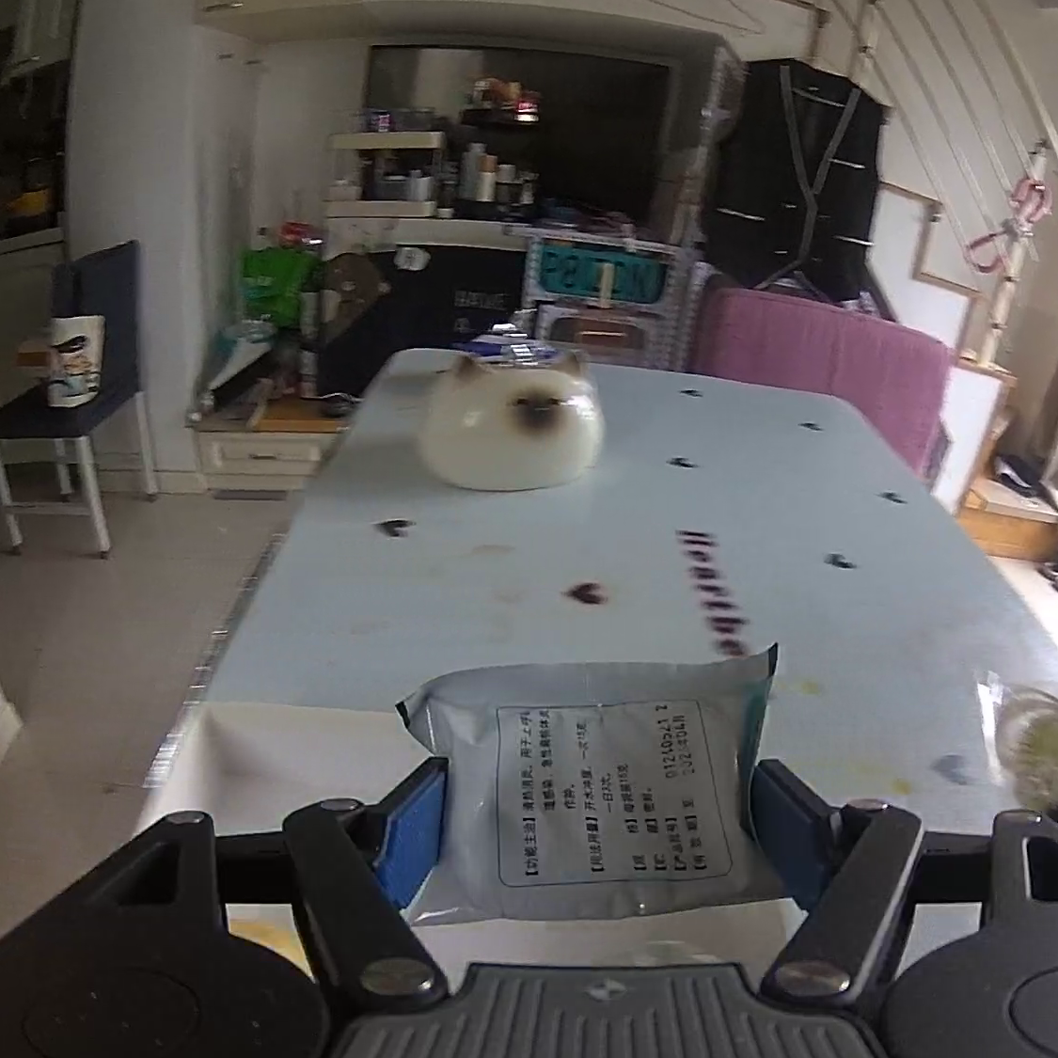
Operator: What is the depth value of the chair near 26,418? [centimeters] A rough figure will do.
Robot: 132 centimeters
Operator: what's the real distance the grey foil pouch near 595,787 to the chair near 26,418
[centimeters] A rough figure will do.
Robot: 199 centimeters
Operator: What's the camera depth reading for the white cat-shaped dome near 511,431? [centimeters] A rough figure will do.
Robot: 60 centimeters
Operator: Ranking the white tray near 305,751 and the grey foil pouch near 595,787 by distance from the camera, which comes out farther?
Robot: The white tray
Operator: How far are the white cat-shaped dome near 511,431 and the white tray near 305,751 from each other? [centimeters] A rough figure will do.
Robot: 36 centimeters
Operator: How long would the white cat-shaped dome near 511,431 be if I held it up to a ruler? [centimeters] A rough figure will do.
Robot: 18 centimeters
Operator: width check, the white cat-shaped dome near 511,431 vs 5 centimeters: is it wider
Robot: Yes
